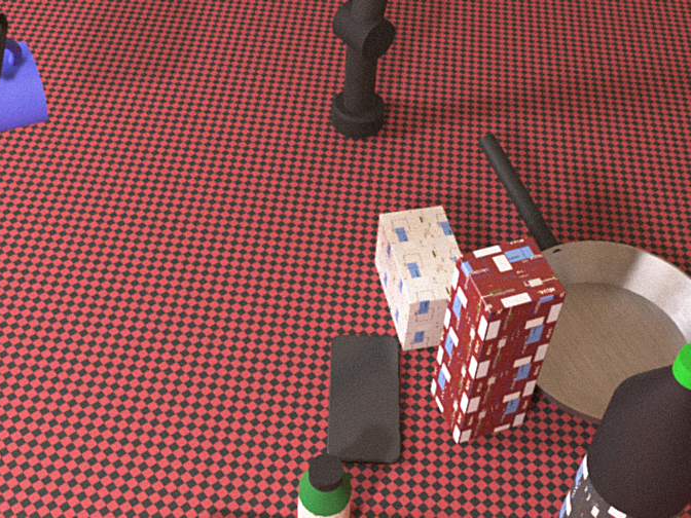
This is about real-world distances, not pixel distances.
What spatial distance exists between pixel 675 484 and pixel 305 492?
0.31 metres

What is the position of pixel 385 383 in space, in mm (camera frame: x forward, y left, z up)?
(1005, -41, -129)

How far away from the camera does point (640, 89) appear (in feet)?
4.43

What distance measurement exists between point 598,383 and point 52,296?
596 mm

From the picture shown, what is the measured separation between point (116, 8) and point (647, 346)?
88.3 cm

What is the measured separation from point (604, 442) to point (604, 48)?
0.82 metres

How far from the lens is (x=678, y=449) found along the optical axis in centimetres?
69.2

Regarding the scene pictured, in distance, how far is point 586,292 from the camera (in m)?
1.10

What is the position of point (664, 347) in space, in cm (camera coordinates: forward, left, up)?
(105.5, -34.8, -9.7)

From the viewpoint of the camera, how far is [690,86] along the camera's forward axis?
1359 millimetres

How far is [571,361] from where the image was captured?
103.9 cm

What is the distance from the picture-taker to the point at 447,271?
1010 millimetres

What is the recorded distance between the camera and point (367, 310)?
1077 mm

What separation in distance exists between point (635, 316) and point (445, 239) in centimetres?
23.7

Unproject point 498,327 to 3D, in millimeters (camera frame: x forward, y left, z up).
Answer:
(831, -131, -58)

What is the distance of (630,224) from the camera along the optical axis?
3.871ft

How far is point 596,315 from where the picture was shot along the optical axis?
1.08 metres

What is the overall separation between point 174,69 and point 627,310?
682mm
